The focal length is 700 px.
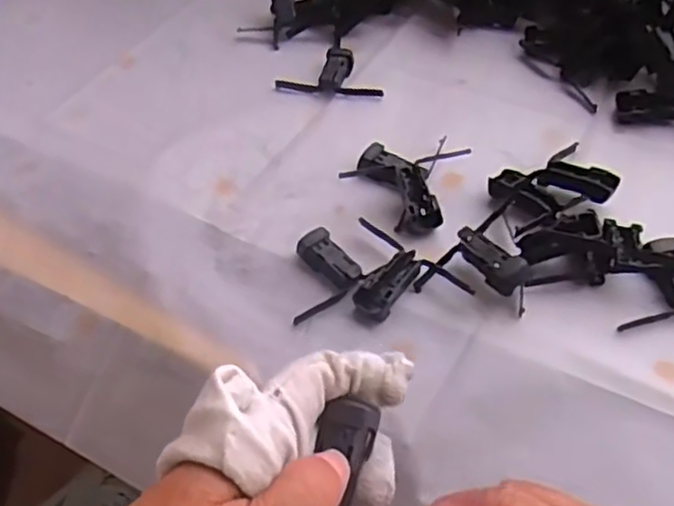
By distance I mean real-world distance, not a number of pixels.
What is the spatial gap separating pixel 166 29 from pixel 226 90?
0.100 metres

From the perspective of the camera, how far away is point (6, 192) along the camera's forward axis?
0.461 metres

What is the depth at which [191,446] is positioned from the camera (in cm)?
23.8

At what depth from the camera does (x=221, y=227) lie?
44.5cm

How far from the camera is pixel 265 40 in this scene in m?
0.573

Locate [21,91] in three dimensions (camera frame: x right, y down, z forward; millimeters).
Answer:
(-246, -126, 544)

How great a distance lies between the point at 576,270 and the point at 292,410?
22.2cm

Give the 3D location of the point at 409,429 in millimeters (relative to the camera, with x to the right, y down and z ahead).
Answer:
(36, 87, 346)

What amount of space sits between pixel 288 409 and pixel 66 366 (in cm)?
21.3

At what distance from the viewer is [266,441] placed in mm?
240

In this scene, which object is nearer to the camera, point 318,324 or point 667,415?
point 667,415

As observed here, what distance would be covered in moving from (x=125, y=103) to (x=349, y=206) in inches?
7.85

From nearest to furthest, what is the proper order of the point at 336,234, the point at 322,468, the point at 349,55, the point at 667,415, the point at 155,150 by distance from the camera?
the point at 322,468
the point at 667,415
the point at 336,234
the point at 155,150
the point at 349,55

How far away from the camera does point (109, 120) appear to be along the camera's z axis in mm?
512

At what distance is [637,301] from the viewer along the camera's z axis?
39.7cm

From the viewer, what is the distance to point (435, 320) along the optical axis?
0.394m

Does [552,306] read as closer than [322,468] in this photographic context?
No

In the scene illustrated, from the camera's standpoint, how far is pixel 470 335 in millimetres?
385

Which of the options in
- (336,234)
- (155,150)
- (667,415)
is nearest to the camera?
(667,415)

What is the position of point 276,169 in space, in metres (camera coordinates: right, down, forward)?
(-0.042, -0.058, 0.482)

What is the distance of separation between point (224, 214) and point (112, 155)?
0.096 meters

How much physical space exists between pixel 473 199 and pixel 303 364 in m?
0.220

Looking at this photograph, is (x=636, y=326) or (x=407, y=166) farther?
(x=407, y=166)
